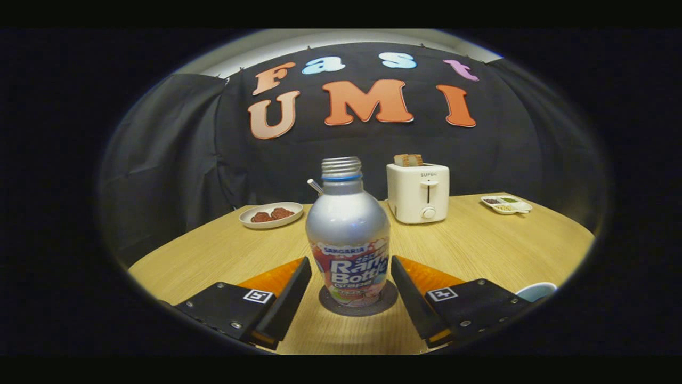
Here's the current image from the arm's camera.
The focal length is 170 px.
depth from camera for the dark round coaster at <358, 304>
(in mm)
Looks like 140 mm.

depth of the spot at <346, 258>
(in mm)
Approximately 115 mm.

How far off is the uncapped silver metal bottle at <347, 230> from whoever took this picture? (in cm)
The camera is 10.9 cm from the uncapped silver metal bottle at <347, 230>.

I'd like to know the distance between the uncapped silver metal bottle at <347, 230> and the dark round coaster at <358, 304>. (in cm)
roughly 10.0 cm

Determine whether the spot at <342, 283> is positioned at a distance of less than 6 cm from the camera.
no

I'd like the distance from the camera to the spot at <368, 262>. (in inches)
Looks like 4.7 in.

